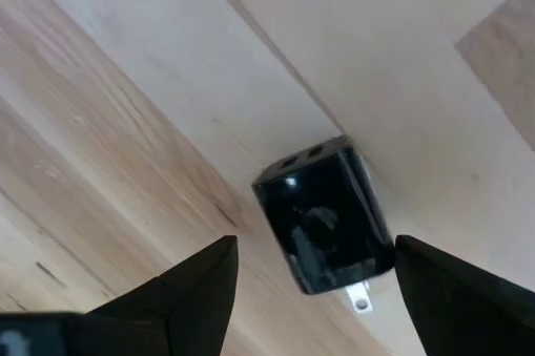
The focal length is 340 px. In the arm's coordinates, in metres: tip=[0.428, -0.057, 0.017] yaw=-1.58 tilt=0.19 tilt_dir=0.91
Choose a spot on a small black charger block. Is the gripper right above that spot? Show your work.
Small black charger block: at (312, 189)
Spot straight below the gripper: (319, 251)
Gap right in the image ~ -0.001 m
Gap up in the image ~ 0.022 m
Image right, in the arm's axes = (cos(yaw), sin(yaw)) = (cos(-1.58), sin(-1.58)) = (-0.009, -1.000)
Image up, in the arm's axes = (-sin(yaw), cos(yaw)) = (1.000, -0.009)
Move = gap right * image right + gap up * image up = -0.001 * (-0.009, -1.000) + 0.022 * (1.000, -0.009) = (0.022, 0.001) m
New position = tip + move = (0.428, -0.057) + (0.022, 0.001) = (0.450, -0.056) m
Distance to move = sqrt(0.022**2 + 0.001**2) = 0.022 m
Lined up (within 0.02 m)? 0.022 >= 0.02, so no
